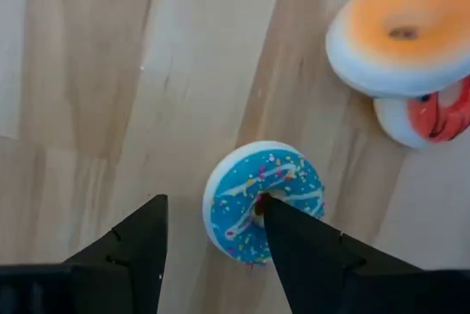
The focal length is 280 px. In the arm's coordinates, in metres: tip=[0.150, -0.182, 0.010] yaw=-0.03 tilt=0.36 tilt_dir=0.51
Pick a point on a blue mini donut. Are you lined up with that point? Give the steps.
Blue mini donut: pixel (275, 188)
Where the gripper would land: (220, 209)
Gap right in the image ≈ 0.020 m
Gap up in the image ≈ 0.009 m
Image right, in the arm's axes = (cos(yaw), sin(yaw)) = (cos(-0.03), sin(-0.03)) = (1.000, -0.030)
Image up, in the arm's axes = (-sin(yaw), cos(yaw)) = (0.030, 1.000)
Move = gap right × image right + gap up × image up = 0.020 × (1.000, -0.030) + 0.009 × (0.030, 1.000) = (0.020, 0.008) m
Target = tip + move = (0.150, -0.182) + (0.020, 0.008) = (0.170, -0.174) m
Distance to move = √(0.020² + 0.008²) = 0.022 m
Lined up (within 0.02 m)? 0.022 ≥ 0.02, so no
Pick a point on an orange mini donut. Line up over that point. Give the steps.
Orange mini donut: pixel (401, 39)
Where the gripper would land: (220, 209)
Gap right in the image ≈ 0.060 m
Gap up in the image ≈ 0.063 m
Image right, in the arm's axes = (cos(yaw), sin(yaw)) = (cos(-0.03), sin(-0.03)) = (1.000, -0.030)
Image up, in the arm's axes = (-sin(yaw), cos(yaw)) = (0.030, 1.000)
Move = gap right × image right + gap up × image up = 0.060 × (1.000, -0.030) + 0.063 × (0.030, 1.000) = (0.062, 0.061) m
Target = tip + move = (0.150, -0.182) + (0.062, 0.061) = (0.212, -0.121) m
Distance to move = √(0.062² + 0.061²) = 0.087 m
Lined up before the move (within 0.02 m)? 0.087 ≥ 0.02, so no
